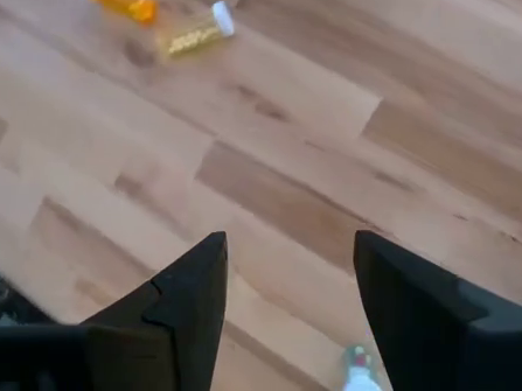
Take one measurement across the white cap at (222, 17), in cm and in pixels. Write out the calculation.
Real size ≈ 2.6 cm
Opposite edges: (217, 3), (230, 35)
Size in pixels = sqrt((230 - 217)^2 + (35 - 3)^2) = 35 px
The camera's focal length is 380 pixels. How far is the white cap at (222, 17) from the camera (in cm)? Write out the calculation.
Depth = focal length * real size / size in pixels = 380 * 2.6 / 35 = 28.2 cm
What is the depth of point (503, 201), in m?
0.278
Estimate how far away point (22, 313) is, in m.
0.350
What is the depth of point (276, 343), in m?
0.310
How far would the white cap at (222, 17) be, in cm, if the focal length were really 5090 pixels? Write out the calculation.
Depth = focal length * real size / size in pixels = 5090 * 2.6 / 35 = 378.1 cm
